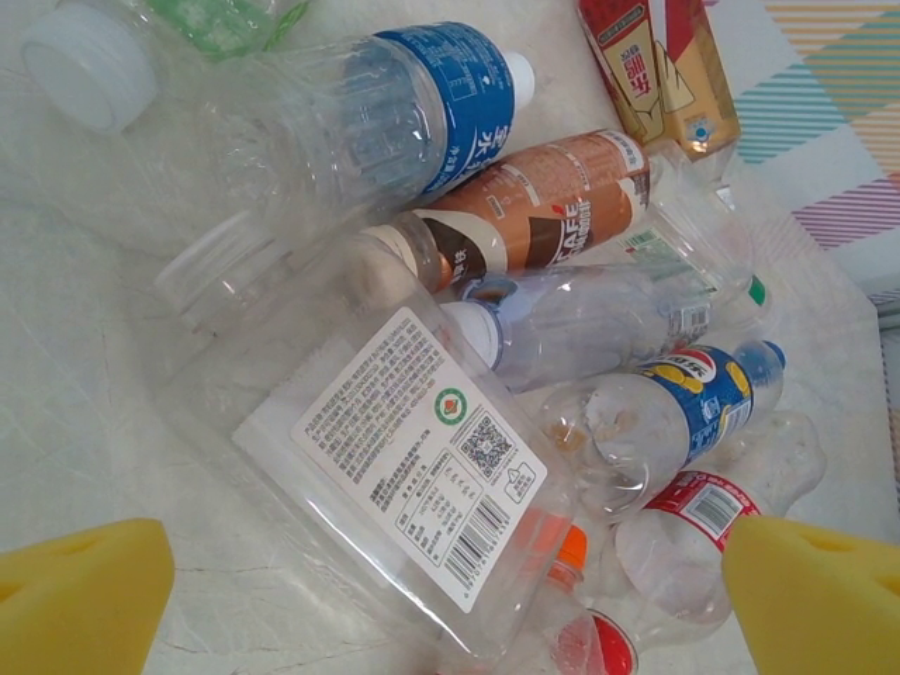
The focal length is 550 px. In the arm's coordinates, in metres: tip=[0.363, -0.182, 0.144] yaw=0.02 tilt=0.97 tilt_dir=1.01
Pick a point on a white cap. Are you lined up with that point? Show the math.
White cap: at (82, 55)
Going straight down, the gripper lands at: (215, 532)
Offset right in the image ≈ -0.063 m
Offset up in the image ≈ 0.126 m
Image right, in the arm's axes = (cos(yaw), sin(yaw)) = (cos(0.02), sin(0.02)) = (1.000, 0.020)
Image up, in the arm's axes = (-sin(yaw), cos(yaw)) = (-0.020, 1.000)
Move = offset right · image right + offset up · image up = -0.063 · (1.000, 0.020) + 0.126 · (-0.020, 1.000) = (-0.066, 0.125) m
Target = tip + move = (0.363, -0.182) + (-0.066, 0.125) = (0.297, -0.057) m
Distance to move = √((-0.066)² + 0.125²) = 0.141 m
Lined up (within 0.02 m)? 0.141 ≥ 0.02, so no
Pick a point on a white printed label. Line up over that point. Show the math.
White printed label: at (411, 439)
Going straight down, the gripper lands at: (215, 532)
Offset right in the image ≈ 0.044 m
Offset up in the image ≈ 0.028 m
Image right, in the arm's axes = (cos(yaw), sin(yaw)) = (cos(0.02), sin(0.02)) = (1.000, 0.020)
Image up, in the arm's axes = (-sin(yaw), cos(yaw)) = (-0.020, 1.000)
Move = offset right · image right + offset up · image up = 0.044 · (1.000, 0.020) + 0.028 · (-0.020, 1.000) = (0.043, 0.029) m
Target = tip + move = (0.363, -0.182) + (0.043, 0.029) = (0.406, -0.153) m
Distance to move = √(0.043² + 0.029²) = 0.052 m
Lined up already (within 0.02 m)? 0.052 ≥ 0.02, so no
